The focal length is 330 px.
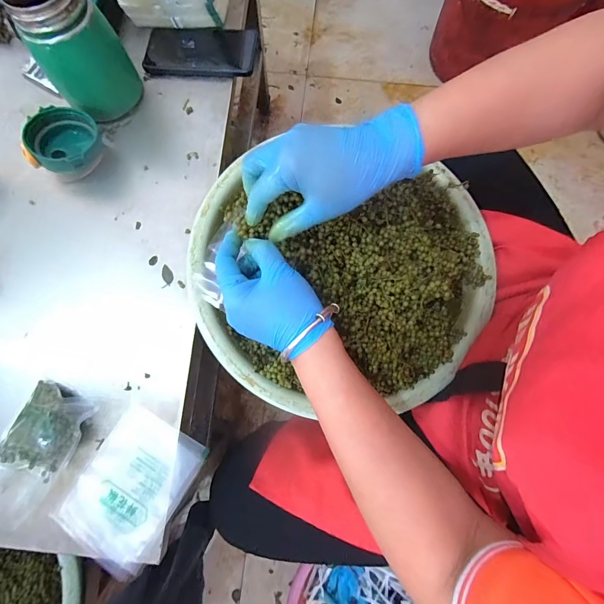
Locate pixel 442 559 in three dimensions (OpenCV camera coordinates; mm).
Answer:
(92, 171, 232)

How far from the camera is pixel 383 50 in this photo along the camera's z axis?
1.035 meters

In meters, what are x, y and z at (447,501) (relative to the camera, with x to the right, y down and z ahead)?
(0.107, 0.148, 0.258)

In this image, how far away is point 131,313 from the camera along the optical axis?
0.417 metres

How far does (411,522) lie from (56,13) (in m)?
0.594

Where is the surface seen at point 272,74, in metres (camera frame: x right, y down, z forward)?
(-0.094, -0.710, 1.006)

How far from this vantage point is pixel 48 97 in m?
0.477

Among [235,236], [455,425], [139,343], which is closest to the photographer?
[235,236]

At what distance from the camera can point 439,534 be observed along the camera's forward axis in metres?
0.239

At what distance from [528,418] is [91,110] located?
0.594 meters

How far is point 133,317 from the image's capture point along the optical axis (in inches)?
16.38

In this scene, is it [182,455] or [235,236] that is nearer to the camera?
[235,236]

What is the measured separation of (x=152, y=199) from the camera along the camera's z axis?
44.2 centimetres

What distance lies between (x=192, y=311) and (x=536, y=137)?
0.391 meters

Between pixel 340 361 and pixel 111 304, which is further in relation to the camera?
pixel 111 304

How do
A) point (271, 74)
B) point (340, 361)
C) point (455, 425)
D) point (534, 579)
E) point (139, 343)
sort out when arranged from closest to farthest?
point (534, 579) → point (340, 361) → point (455, 425) → point (139, 343) → point (271, 74)

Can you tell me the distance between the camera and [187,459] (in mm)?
385

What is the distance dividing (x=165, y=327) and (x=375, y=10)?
48.54 inches

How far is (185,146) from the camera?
46.0 centimetres

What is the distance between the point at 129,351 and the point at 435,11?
1348mm

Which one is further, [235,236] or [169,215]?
[169,215]

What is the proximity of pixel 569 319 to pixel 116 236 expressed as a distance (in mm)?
481

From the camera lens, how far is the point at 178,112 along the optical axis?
0.470 metres
